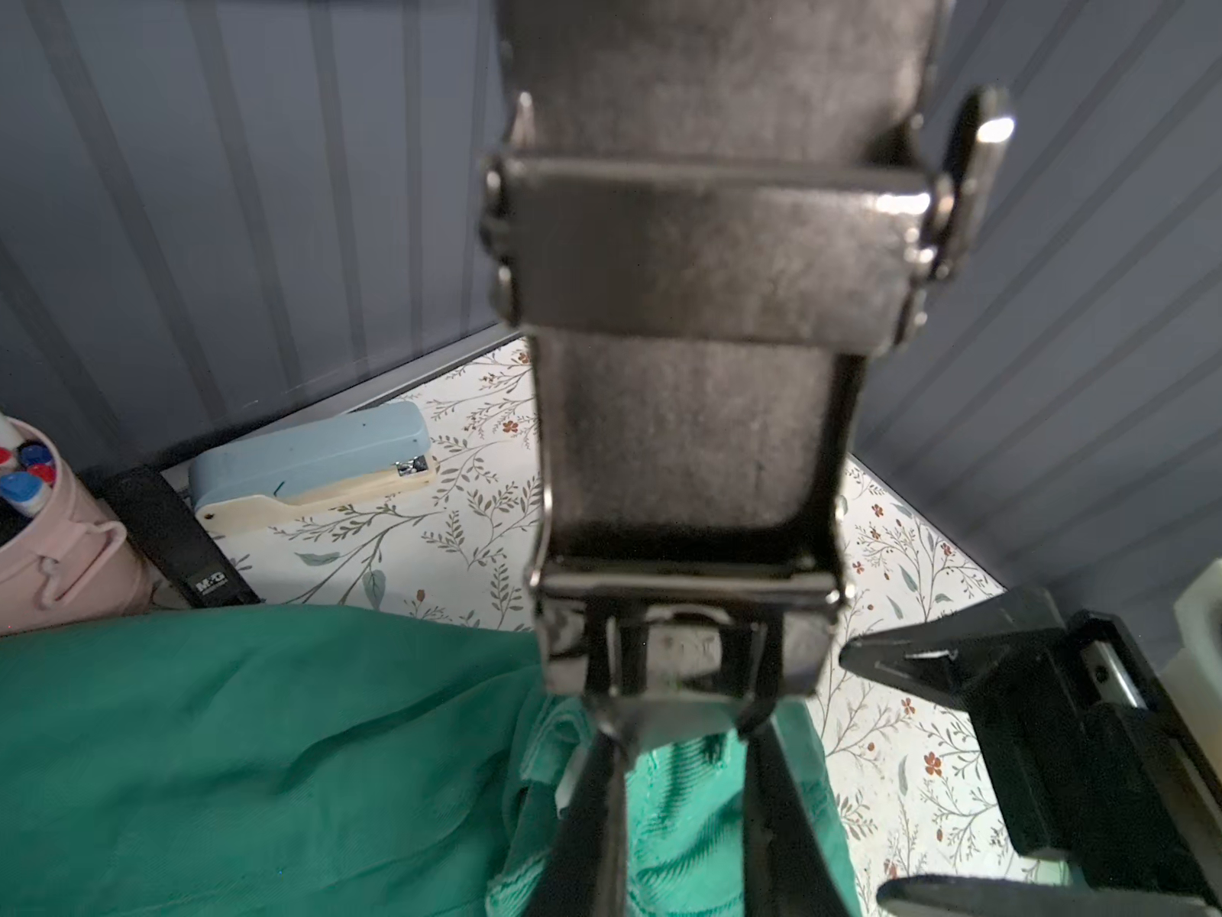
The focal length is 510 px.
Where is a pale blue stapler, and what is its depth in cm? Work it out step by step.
Pixel: (280, 475)
Edges: (299, 426), (320, 511)
Size in the image = √((320 - 299)² + (511 - 426)²) = 88 px
True size ≈ 6.2 cm
Distance from the camera = focal length × true size / size in the image = 510 × 6.2 / 88 = 35.9 cm
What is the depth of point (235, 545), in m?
0.36
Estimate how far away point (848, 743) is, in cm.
44.4
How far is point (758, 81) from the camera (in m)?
0.05
